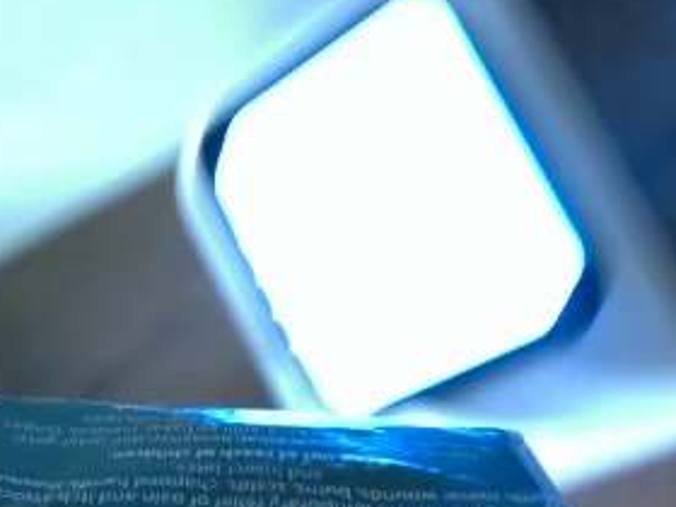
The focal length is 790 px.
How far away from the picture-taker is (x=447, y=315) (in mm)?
173

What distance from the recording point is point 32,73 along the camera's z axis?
0.245 metres

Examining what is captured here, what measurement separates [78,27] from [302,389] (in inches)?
5.17

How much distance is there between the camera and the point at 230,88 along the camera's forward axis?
7.50 inches

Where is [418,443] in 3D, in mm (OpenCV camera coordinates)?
(8, 20, 85)

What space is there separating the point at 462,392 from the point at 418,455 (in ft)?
0.302

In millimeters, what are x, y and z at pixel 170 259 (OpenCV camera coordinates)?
(-68, 2, 311)

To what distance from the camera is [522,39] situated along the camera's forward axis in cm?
16.7

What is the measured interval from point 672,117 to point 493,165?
90mm

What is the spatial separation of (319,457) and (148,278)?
0.815ft

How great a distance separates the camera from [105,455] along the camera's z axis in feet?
0.246

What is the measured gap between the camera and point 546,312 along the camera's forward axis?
0.165m

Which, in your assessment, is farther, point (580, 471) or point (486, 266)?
point (580, 471)

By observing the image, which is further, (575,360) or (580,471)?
(580,471)

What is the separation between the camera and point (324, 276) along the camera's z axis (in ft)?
0.595

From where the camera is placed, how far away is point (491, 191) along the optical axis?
0.167 meters
